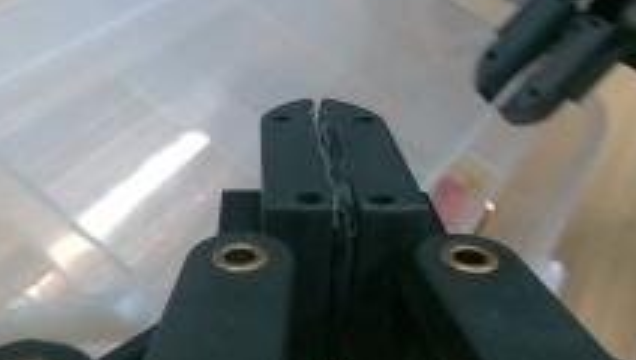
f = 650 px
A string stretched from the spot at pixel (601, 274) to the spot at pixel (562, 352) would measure 38.9 centimetres.
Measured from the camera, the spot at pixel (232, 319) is 6.7 centimetres away.
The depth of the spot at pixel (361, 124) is 11.5 centimetres.
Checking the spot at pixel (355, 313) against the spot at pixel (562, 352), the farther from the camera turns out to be the spot at pixel (355, 313).
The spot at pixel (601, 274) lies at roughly 41.9 centimetres from the camera.
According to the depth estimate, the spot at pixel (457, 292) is 7.2 centimetres from the camera.
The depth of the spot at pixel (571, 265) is 41.7 centimetres.
